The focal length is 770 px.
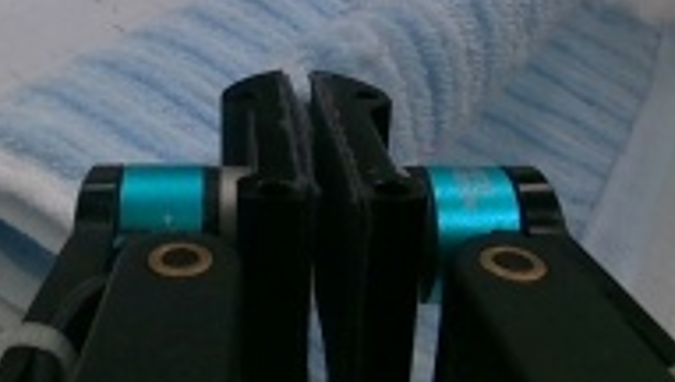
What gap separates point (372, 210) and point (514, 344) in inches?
0.79

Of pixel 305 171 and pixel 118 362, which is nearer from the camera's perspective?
pixel 118 362

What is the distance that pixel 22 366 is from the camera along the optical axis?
0.062 metres

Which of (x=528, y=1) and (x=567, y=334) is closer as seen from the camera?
(x=567, y=334)

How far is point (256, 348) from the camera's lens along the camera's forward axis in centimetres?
8.3

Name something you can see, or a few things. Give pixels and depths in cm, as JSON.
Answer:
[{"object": "blue-and-white striped towel", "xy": [464, 12], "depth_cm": 19.1}]

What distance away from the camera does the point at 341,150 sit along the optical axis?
0.088 meters

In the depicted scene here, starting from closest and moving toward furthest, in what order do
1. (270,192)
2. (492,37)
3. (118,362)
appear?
1. (118,362)
2. (270,192)
3. (492,37)

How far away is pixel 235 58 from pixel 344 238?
0.118 m

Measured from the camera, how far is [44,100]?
154 millimetres

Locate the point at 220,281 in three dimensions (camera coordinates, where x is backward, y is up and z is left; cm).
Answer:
(-6.9, -0.8, 1.1)

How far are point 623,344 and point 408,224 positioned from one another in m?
0.022

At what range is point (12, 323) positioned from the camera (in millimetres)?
140

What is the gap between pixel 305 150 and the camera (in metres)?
0.091

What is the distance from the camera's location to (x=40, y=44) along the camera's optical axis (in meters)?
0.206

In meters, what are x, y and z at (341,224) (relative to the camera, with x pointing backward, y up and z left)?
(-0.084, -0.003, 0.000)

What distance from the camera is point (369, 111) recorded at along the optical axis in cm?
9.7
